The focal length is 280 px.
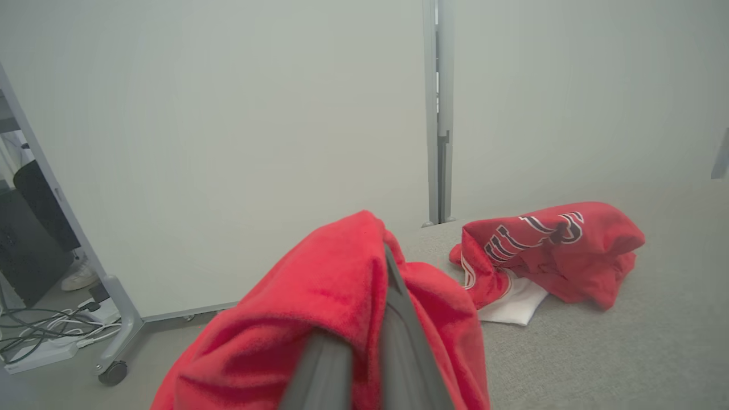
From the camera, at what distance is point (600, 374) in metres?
0.218

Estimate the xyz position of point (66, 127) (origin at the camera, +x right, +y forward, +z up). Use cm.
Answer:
(-66.8, 60.2, 17.5)

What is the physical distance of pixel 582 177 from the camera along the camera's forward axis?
866 mm

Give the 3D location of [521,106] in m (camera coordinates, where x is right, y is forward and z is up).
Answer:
(0.434, 0.751, 0.267)

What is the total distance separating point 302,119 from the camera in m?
0.681

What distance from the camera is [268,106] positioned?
658 mm

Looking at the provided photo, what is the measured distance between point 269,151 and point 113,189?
0.389m

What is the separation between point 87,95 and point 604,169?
4.616 feet

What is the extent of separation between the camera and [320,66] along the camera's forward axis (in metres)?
0.643

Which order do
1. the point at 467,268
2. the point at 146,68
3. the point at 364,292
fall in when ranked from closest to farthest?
the point at 364,292 < the point at 467,268 < the point at 146,68

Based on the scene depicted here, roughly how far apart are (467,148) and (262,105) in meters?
0.545

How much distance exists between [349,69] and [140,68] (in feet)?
1.494

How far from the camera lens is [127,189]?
673mm

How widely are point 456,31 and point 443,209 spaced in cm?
46.5

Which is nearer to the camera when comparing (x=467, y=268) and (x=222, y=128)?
(x=467, y=268)

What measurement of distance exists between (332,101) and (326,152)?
126mm

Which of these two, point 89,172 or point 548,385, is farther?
point 89,172

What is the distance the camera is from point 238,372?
0.074 meters

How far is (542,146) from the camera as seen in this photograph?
80.3 cm

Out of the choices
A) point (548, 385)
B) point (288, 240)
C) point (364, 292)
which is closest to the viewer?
point (364, 292)

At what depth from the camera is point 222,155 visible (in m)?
0.681

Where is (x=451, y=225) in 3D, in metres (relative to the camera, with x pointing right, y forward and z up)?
(0.165, 0.515, -0.039)

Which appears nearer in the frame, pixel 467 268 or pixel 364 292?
pixel 364 292
